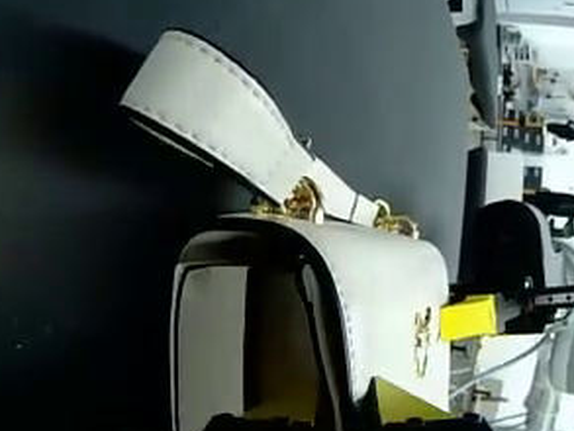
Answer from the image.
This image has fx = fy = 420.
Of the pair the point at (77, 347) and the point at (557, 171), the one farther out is the point at (557, 171).
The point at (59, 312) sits 8.7 cm from the camera.
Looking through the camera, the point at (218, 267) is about 12.0 cm away.
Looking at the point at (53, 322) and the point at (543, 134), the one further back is the point at (543, 134).
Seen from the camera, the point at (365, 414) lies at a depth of 9.7 cm.
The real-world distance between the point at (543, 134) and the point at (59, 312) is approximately 561.0 cm.
